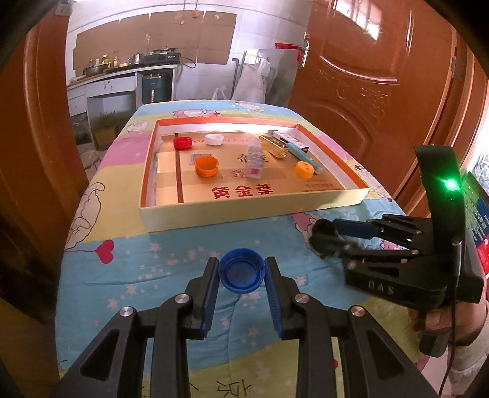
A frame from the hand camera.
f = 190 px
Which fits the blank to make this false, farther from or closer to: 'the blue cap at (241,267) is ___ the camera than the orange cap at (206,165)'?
farther from
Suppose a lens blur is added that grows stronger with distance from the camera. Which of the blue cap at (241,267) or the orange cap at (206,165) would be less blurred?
the blue cap
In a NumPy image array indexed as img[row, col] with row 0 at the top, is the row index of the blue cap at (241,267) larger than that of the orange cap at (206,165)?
yes
